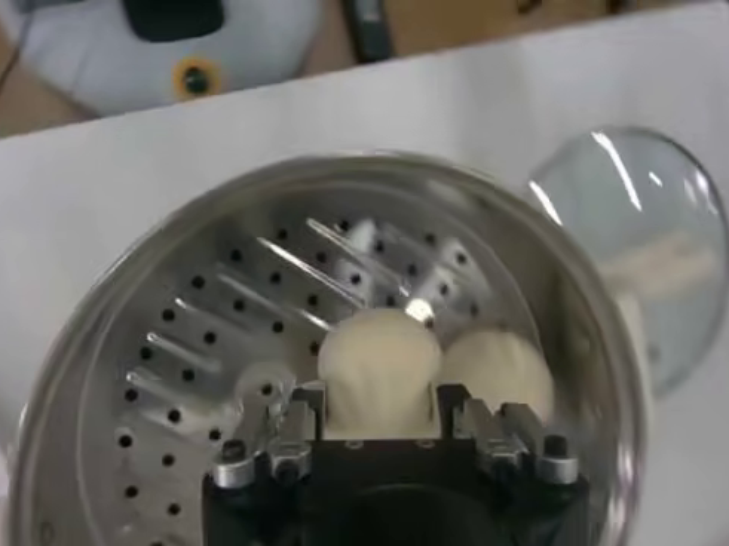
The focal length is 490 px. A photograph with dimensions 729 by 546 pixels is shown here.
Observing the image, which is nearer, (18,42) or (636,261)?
(636,261)

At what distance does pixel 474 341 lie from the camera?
0.964 ft

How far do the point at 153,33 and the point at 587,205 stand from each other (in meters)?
0.741

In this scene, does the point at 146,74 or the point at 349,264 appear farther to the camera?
the point at 146,74

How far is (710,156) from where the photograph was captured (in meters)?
0.557

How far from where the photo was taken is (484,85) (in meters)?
0.473

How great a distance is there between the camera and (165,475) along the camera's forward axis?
0.854ft

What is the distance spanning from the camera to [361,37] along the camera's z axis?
1.129m

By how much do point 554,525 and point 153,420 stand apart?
0.677ft

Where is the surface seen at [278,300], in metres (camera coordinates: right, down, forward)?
(-0.049, 0.015, 0.274)

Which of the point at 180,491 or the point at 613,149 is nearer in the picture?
the point at 180,491

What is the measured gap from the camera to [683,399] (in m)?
0.553

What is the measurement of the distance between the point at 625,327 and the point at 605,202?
29.4 cm

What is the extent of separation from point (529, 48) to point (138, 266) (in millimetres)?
444

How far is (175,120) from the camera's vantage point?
392 millimetres

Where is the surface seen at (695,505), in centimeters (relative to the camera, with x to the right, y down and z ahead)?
(38.3, 26.9, 56.2)

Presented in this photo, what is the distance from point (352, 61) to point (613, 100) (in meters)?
0.768

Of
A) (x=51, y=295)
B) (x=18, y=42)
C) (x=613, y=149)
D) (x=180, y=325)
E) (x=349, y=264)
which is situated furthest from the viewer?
(x=18, y=42)

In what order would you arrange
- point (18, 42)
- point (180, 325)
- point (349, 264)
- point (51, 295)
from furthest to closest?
point (18, 42)
point (51, 295)
point (349, 264)
point (180, 325)

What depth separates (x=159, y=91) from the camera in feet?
2.780

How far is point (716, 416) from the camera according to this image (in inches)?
22.37

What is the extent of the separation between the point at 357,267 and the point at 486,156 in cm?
24.8

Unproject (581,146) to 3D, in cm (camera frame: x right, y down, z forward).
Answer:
(22.2, -13.0, 50.5)
